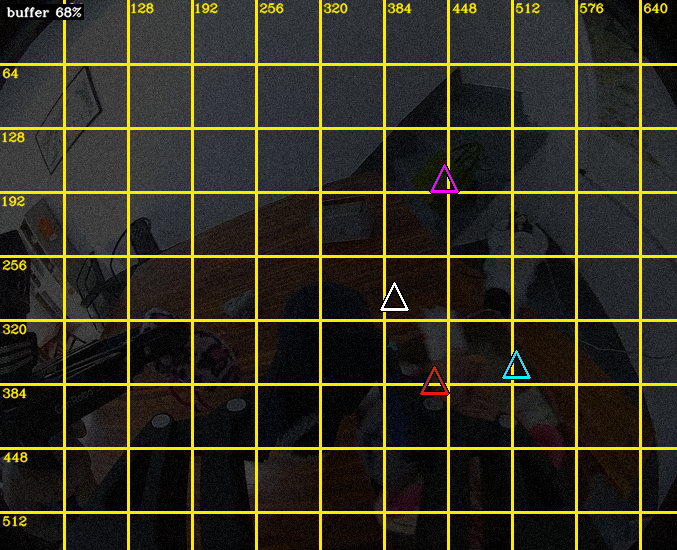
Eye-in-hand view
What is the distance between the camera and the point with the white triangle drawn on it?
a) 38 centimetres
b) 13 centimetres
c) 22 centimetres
a
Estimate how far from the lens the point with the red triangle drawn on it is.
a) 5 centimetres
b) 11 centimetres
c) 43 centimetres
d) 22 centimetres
d
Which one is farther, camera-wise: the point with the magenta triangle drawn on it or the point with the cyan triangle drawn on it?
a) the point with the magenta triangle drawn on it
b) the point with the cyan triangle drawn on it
a
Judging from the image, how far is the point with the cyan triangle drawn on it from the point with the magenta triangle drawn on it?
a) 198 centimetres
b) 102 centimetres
b
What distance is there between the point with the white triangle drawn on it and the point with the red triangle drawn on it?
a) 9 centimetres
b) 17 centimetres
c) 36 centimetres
b
